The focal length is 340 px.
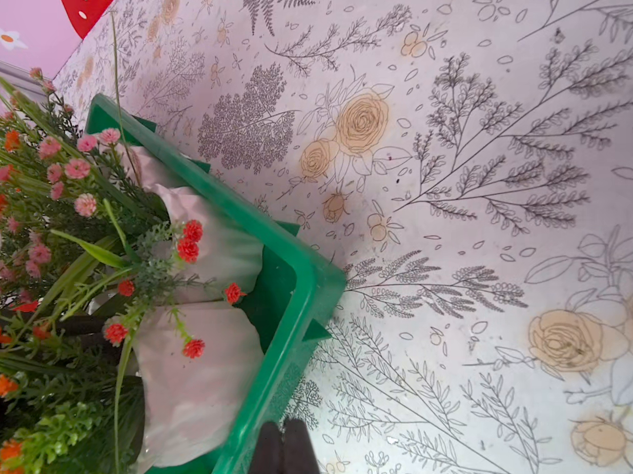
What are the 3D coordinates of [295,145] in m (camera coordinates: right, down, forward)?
(-0.018, -0.068, 0.276)

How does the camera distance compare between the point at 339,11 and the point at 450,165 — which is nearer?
the point at 450,165

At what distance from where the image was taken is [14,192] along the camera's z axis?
194 millimetres

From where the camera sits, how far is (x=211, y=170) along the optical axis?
33.7cm

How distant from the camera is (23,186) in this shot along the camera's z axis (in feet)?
0.639

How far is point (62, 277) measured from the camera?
0.159m

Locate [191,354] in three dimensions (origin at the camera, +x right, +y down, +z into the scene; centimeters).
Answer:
(-7.1, 6.2, 18.7)

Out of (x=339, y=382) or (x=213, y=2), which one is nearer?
(x=339, y=382)

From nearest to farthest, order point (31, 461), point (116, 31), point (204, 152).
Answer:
1. point (31, 461)
2. point (204, 152)
3. point (116, 31)

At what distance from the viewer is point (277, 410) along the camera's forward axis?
0.766 feet

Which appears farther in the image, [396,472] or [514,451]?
[396,472]

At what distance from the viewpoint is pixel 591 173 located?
171 millimetres

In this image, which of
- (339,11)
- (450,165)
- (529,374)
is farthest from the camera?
(339,11)

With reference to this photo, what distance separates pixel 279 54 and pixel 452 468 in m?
0.300

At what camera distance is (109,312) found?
19.0 centimetres

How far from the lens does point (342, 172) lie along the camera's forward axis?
24.8cm

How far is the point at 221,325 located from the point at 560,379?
0.178m

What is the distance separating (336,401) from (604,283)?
157 millimetres

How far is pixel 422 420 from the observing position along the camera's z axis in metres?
0.201

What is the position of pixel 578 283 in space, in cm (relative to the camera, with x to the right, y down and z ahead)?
(11.8, 2.0, 17.0)

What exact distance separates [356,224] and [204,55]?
0.849 ft

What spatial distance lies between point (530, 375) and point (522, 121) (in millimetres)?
118

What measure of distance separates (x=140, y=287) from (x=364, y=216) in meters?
0.146
